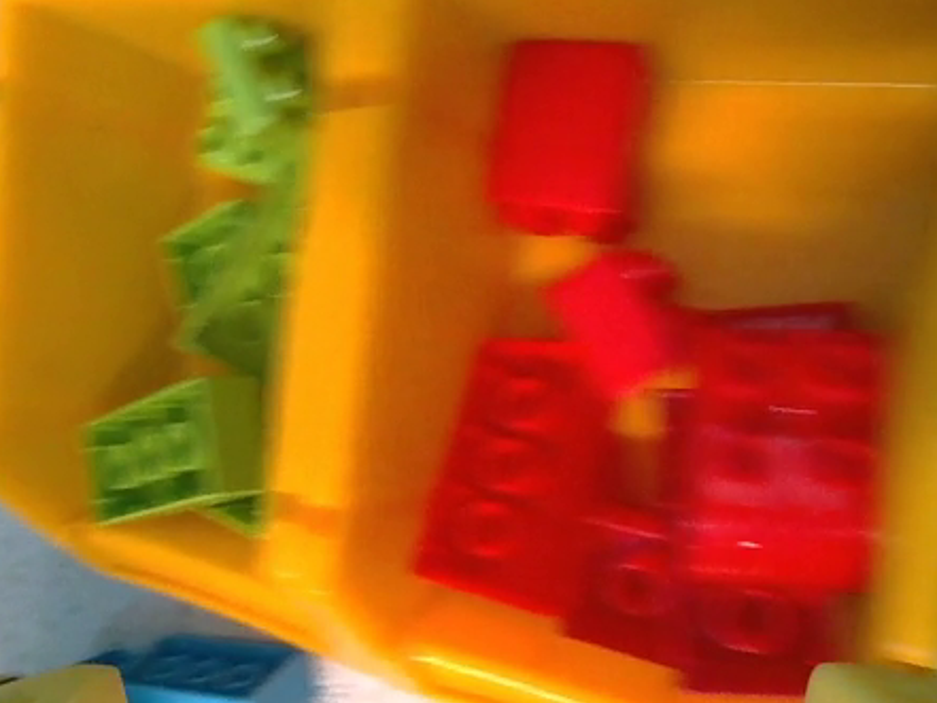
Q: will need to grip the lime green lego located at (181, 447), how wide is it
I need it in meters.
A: roughly 0.033 m
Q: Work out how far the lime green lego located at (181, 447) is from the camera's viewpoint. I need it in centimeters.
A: roughly 22.7 cm
